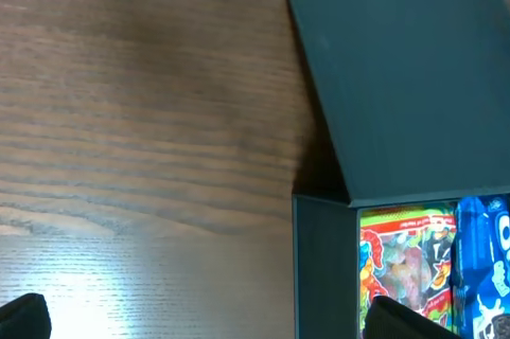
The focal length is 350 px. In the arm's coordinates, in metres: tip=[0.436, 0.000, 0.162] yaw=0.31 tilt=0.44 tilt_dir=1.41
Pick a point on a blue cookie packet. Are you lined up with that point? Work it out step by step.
Blue cookie packet: at (482, 274)
Going straight down, the gripper lands at: (156, 220)
Error right in the picture ≈ 0.263 m
Error up in the picture ≈ -0.044 m
Picture right, in the arm's axes = (cos(yaw), sin(yaw)) = (cos(0.31), sin(0.31)) = (0.952, 0.305)
Picture up, in the arm's axes = (-sin(yaw), cos(yaw)) = (-0.305, 0.952)
Move = error right × picture right + error up × picture up = 0.263 × (0.952, 0.305) + (-0.044) × (-0.305, 0.952) = (0.264, 0.038) m
New position = tip + move = (0.436, 0.000) + (0.264, 0.038) = (0.700, 0.038) m
Length of the move = √(0.264² + 0.038²) = 0.267 m
Lined up (within 0.02 m)? 0.267 ≥ 0.02, so no
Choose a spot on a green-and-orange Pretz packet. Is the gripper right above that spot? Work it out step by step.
Green-and-orange Pretz packet: at (407, 233)
Going straight down, the gripper lands at: (156, 220)
Error right in the picture ≈ 0.196 m
Error up in the picture ≈ -0.010 m
Picture right, in the arm's axes = (cos(yaw), sin(yaw)) = (cos(0.31), sin(0.31)) = (0.952, 0.305)
Picture up, in the arm's axes = (-sin(yaw), cos(yaw)) = (-0.305, 0.952)
Move = error right × picture right + error up × picture up = 0.196 × (0.952, 0.305) + (-0.010) × (-0.305, 0.952) = (0.190, 0.050) m
New position = tip + move = (0.436, 0.000) + (0.190, 0.050) = (0.626, 0.050) m
Length of the move = √(0.190² + 0.050²) = 0.196 m
Lined up (within 0.02 m)? 0.196 ≥ 0.02, so no
